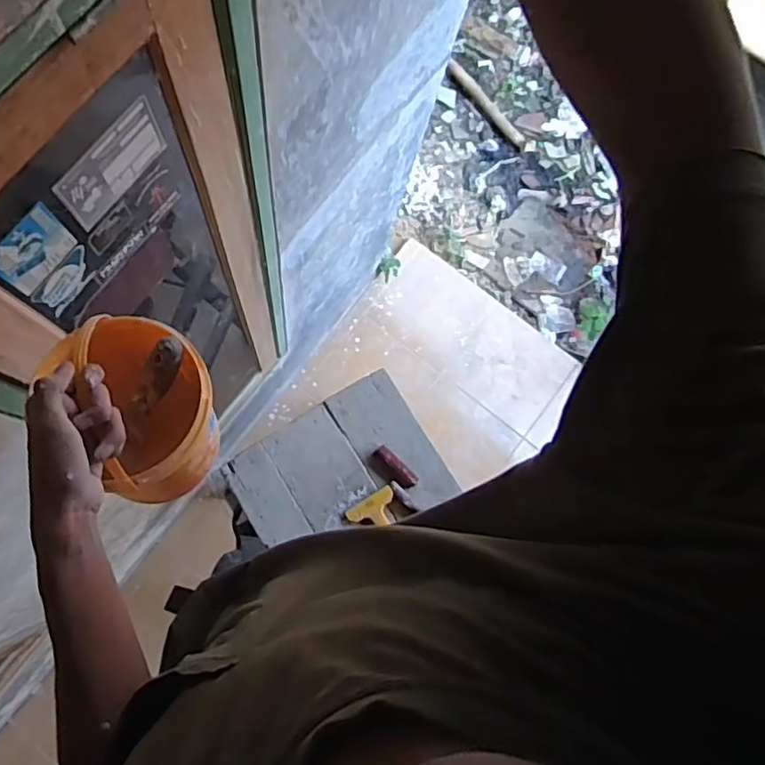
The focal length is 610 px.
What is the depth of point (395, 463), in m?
1.196
